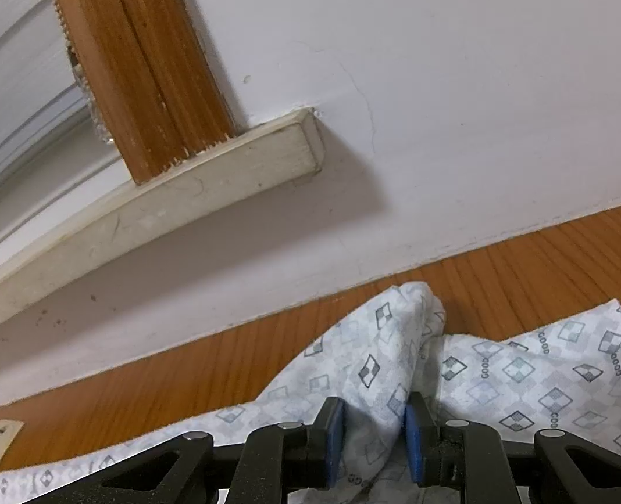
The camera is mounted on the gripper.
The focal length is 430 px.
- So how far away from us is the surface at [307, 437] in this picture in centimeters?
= 9.5
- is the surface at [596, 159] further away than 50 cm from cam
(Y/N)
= N
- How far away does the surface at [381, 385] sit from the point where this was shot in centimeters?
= 12.6
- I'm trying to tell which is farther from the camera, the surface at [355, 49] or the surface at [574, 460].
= surface at [355, 49]
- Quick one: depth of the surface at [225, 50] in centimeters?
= 21.5
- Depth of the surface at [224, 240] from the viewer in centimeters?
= 26.6
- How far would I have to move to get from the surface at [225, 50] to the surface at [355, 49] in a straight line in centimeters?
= 6.8
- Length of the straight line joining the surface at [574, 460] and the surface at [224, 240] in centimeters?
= 23.0
